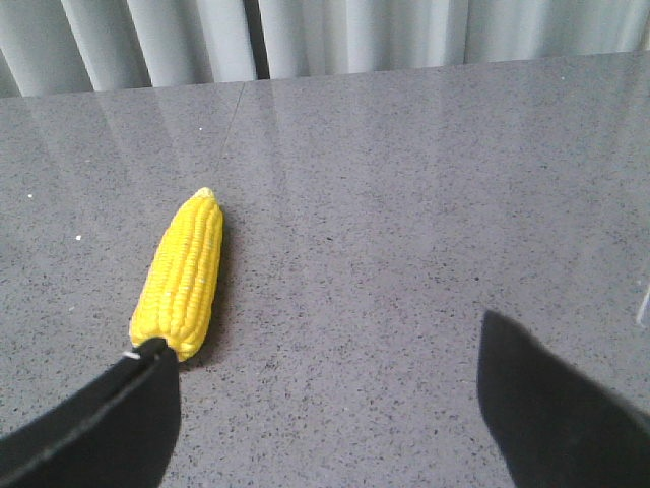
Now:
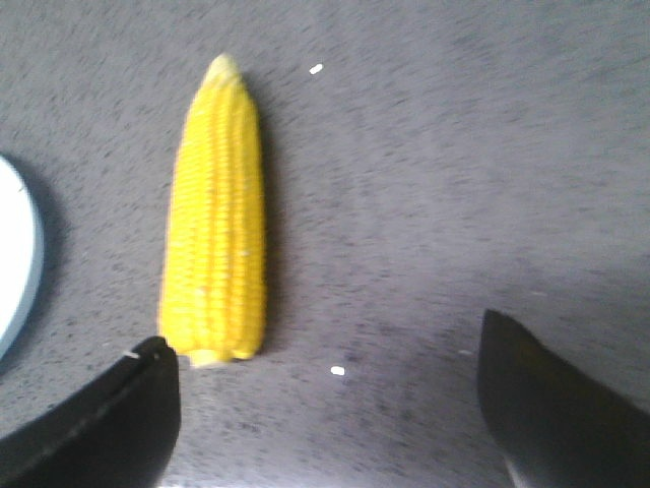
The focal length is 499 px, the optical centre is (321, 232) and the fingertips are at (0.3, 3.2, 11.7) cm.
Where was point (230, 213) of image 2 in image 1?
[197, 257]
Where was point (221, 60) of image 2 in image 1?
[205, 189]
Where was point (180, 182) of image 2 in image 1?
[164, 242]
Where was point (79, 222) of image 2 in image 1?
[74, 288]
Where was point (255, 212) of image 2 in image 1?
[213, 264]
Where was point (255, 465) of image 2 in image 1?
[183, 439]
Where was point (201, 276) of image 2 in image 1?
[170, 286]
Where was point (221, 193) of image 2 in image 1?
[193, 247]
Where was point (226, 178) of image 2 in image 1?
[198, 240]
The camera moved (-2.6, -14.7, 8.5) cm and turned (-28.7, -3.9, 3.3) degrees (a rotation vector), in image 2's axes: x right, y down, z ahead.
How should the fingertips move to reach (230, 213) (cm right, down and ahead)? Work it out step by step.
Same point in image 1: (197, 257)
Lens distortion: small
Corrected for the turn = (197, 257) rotated by (28.7, 3.9, -3.3) degrees = (216, -1)
Disparity in y = -1 - 213 = -214 px
Pixels from centre = -1 - 232 = -233 px
Depth = (focal length * move down - pixels from centre * move ahead) / disparity = (499 * (-14.7) - (-233) * 8.5) / (-214) = (-7335.3 - (-1980.5)) / (-214) = -5354.8 / (-214) = 25.0 cm
Right of the camera = (x - centre x) * depth / focal length = (230 - 321) * 25.0 / 499 = -4.6 cm
Down from the camera = (y - centre y) * depth / focal length = (213 - 232) * 25.0 / 499 = -1.0 cm
From the fingertips = (right, down, depth) - fingertips = (-4.6, -1.0, 25.0) - (0.3, 3.2, 11.7) = (-4.9, -4.2, 13.3) cm
Between the fingers? no
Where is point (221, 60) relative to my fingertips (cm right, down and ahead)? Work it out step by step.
Same point in image 1: (205, 189)
Lens distortion: small
Corrected for the turn = (205, 189) rotated by (28.7, 3.9, -3.3) degrees = (212, -89)
Disparity in y = -89 - 60 = -149 px
Pixels from centre = -89 - 232 = -321 px
Depth = (focal length * move down - pixels from centre * move ahead) / disparity = (499 * (-14.7) - (-321) * 8.5) / (-149) = (-7335.3 - (-2728.5)) / (-149) = -4606.8 / (-149) = 30.9 cm
Right of the camera: about -6.2 cm
Down from the camera: about -10.5 cm
From the fingertips = (right, down, depth) - fingertips = (-6.2, -10.5, 30.9) - (0.3, 3.2, 11.7) = (-6.5, -13.7, 19.2) cm
Between the fingers? no
